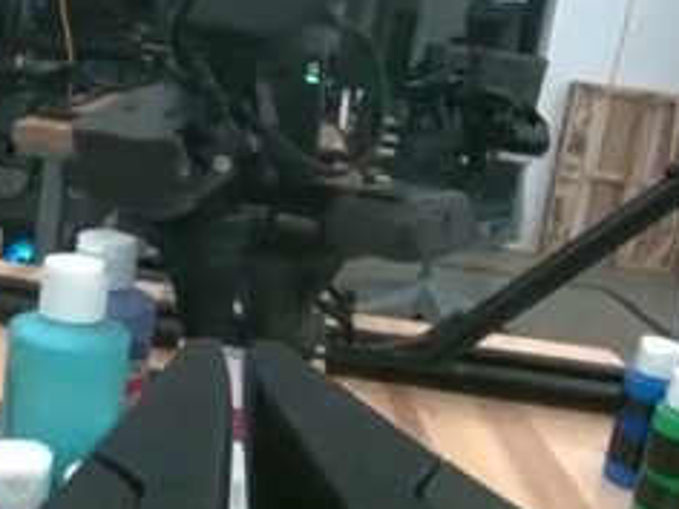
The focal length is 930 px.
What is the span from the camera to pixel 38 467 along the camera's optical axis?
1.105 feet

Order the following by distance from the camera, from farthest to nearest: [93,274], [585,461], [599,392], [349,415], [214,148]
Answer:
1. [599,392]
2. [585,461]
3. [93,274]
4. [214,148]
5. [349,415]

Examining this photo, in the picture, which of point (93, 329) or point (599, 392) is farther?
point (599, 392)

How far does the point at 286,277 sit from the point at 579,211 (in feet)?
12.50

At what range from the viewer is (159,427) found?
0.08 m

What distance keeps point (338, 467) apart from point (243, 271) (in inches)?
11.69

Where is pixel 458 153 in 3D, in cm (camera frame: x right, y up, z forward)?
(26.5, 23.5, 223.8)

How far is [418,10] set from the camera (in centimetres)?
384.6

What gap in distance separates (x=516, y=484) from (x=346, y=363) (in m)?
0.19

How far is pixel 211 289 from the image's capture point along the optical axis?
37.8 cm

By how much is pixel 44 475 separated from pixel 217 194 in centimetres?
12.4

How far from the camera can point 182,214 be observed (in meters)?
0.33

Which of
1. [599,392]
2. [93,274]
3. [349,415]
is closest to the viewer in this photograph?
[349,415]

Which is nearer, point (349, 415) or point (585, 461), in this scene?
point (349, 415)

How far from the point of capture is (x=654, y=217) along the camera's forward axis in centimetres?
78.8

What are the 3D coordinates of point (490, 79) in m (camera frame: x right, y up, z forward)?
(0.340, 0.410, 2.251)

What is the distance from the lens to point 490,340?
878 mm

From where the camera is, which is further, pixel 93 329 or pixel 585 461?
pixel 585 461

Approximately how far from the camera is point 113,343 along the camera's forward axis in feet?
1.20

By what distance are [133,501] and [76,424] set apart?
311 mm

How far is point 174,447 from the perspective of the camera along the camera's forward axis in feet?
0.25

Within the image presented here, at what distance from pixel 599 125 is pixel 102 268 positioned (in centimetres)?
381.1

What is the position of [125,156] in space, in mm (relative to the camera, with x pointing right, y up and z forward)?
(-76, 35, 322)
